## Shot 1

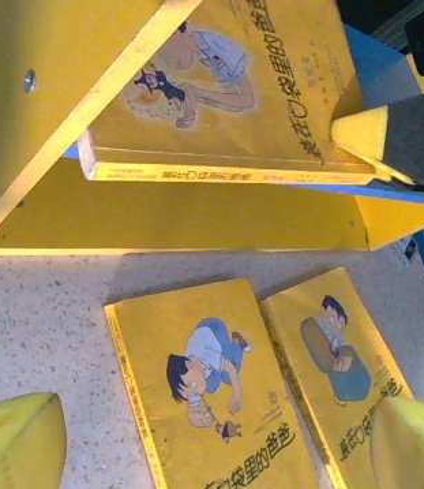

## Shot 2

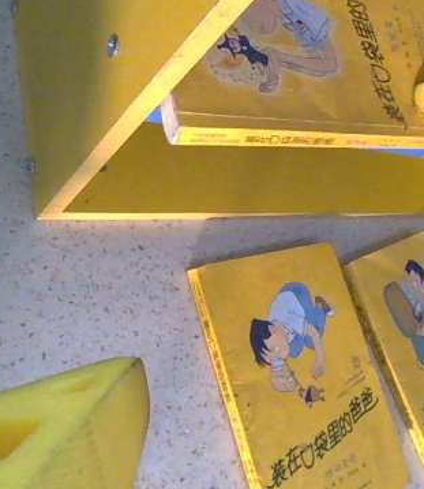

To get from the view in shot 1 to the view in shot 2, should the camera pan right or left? Left
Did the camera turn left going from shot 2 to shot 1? No
